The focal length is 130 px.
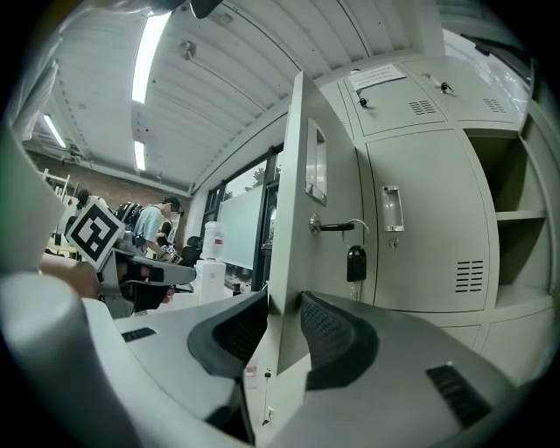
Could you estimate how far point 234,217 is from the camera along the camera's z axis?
8.126 feet

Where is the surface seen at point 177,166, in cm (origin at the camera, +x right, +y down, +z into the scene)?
(-289.2, -166.2, 291.1)

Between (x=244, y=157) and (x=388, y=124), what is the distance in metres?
2.53

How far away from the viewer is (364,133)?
12.27 inches

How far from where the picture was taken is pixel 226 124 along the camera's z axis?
183.0 cm

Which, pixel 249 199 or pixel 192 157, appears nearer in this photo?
pixel 249 199

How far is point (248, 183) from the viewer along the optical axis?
7.779 ft

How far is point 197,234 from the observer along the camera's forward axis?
3.58 metres

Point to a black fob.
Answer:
[353, 262]

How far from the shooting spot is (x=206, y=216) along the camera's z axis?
3.64 m

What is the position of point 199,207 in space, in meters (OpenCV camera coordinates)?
(-2.533, -0.580, 3.648)

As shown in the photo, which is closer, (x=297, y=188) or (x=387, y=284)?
(x=297, y=188)

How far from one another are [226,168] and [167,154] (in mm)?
1621

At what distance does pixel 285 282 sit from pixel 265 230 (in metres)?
1.58

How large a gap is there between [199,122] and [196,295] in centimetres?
269.8

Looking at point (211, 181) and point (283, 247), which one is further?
point (211, 181)

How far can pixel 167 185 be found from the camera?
3484 mm

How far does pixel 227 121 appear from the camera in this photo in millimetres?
1760
